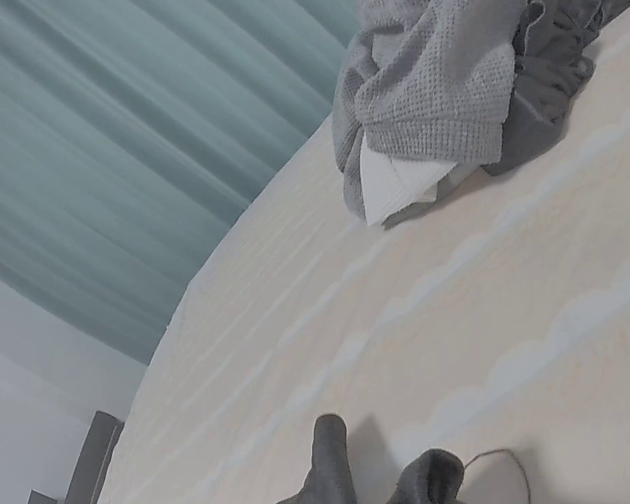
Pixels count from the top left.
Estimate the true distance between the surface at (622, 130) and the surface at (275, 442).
26.5 centimetres
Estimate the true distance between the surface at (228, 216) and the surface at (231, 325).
134.6 centimetres
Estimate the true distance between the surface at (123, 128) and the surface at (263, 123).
64.9 centimetres
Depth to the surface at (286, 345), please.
28.6 centimetres
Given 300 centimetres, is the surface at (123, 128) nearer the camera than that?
Yep
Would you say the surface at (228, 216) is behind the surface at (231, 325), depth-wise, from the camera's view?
Yep
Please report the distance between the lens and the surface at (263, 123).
150.6 centimetres
